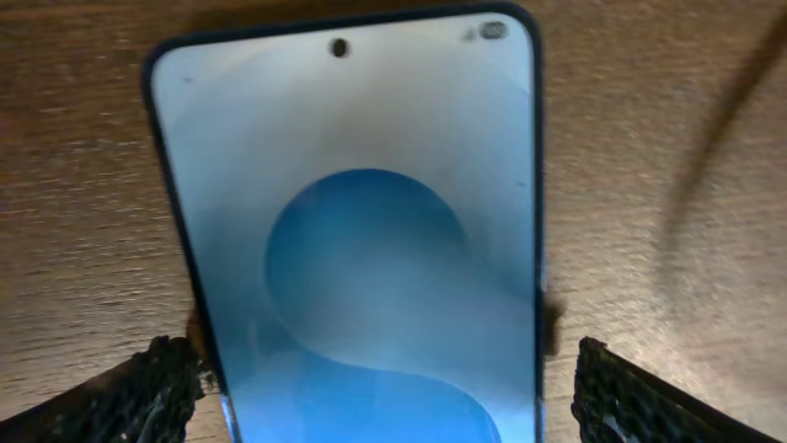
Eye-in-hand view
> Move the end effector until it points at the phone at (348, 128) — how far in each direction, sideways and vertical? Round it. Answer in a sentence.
Translate 0 inches to the left and 2 inches up.
